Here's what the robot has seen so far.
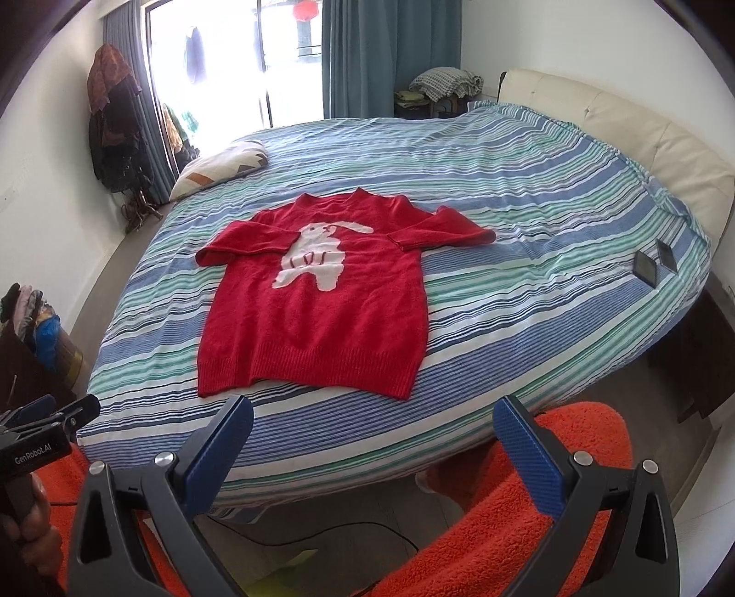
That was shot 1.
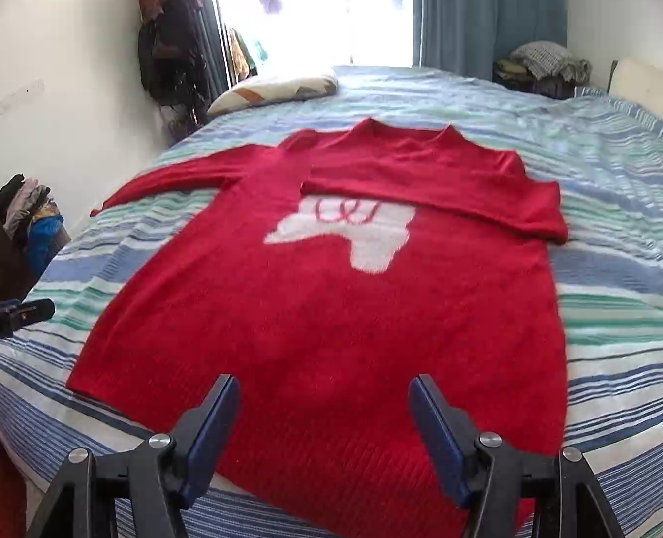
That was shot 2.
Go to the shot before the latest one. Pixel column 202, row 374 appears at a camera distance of 31 cm.
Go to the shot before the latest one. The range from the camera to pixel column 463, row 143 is 103 cm.
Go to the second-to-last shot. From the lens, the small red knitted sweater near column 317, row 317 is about 36 cm away.
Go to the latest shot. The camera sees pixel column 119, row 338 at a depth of 18 cm.
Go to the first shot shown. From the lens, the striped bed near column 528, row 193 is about 69 cm away.
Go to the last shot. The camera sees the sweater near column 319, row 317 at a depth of 18 cm.
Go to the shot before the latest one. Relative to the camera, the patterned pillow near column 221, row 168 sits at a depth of 82 cm.
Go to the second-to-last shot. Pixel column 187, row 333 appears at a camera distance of 37 cm.
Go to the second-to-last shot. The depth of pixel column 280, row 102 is 197 cm.
